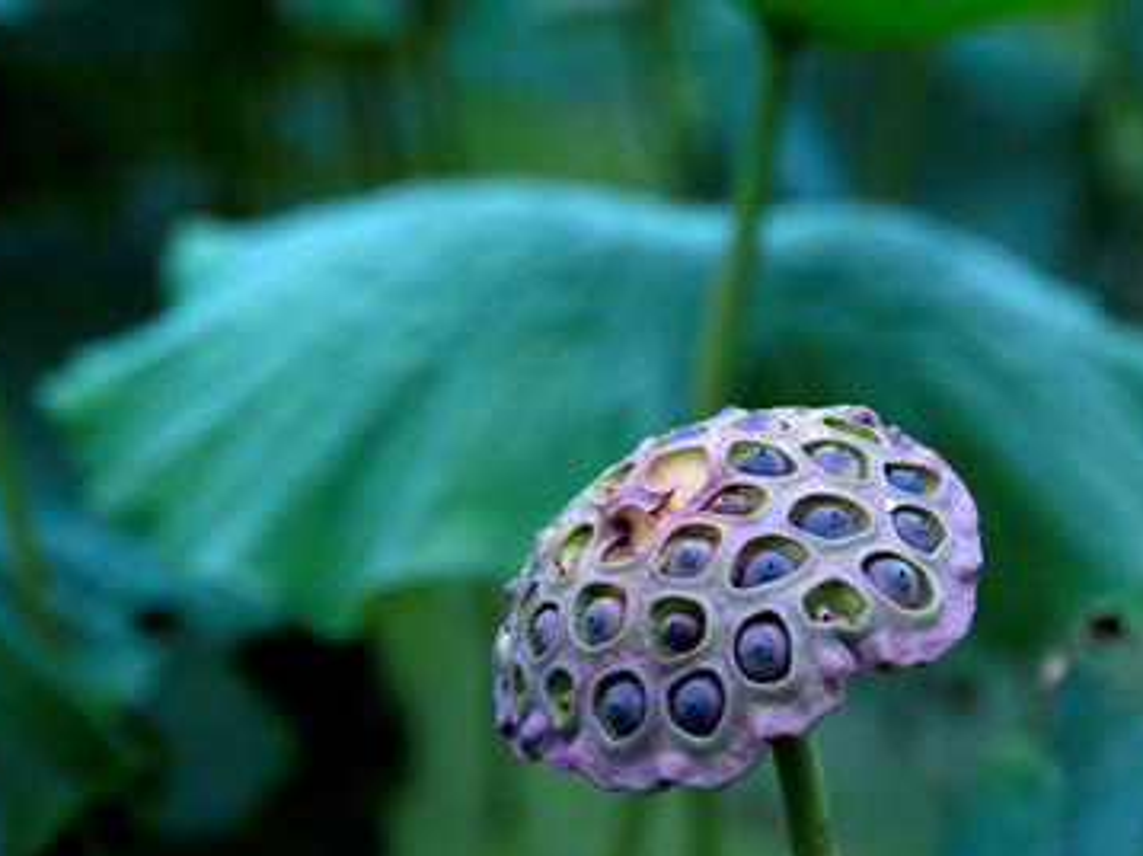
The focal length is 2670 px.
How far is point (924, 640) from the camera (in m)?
0.522
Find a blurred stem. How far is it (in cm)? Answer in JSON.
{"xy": [716, 400], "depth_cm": 89.0}
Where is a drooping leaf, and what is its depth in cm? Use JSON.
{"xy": [585, 356], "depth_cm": 103.2}
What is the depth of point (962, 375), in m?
1.061
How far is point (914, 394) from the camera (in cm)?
106.4
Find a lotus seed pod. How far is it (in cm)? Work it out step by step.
Pixel: (732, 592)
Opposite edges: (496, 707), (956, 477)
Apparent size = sqrt((956 - 496)^2 + (707 - 477)^2) = 514 px
True size ≈ 10.1 cm
Depth = focal length * true size / apparent size = 2670 * 10.1 / 514 = 52.5 cm
